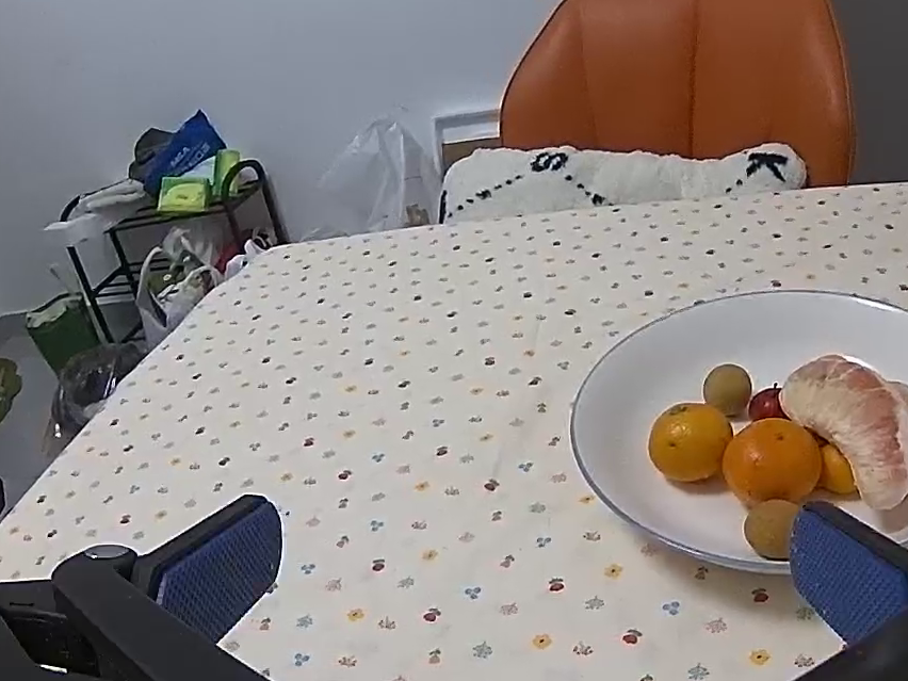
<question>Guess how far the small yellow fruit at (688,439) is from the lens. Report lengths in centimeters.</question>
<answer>About 35.5 centimeters.</answer>
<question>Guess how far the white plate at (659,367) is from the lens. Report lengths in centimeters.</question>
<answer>About 42.6 centimeters.</answer>
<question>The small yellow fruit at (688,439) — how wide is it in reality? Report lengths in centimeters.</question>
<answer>I'd put it at 3.5 centimeters.</answer>
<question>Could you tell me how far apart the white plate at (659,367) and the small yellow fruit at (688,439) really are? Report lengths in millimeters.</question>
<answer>approx 77 millimeters</answer>
